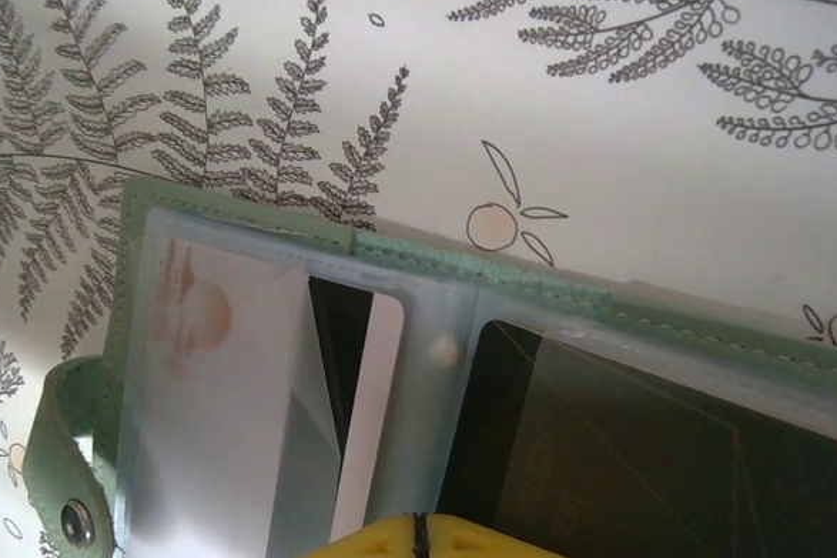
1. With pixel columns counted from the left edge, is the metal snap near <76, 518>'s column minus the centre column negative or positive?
Negative.
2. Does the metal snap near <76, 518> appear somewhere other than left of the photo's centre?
No.
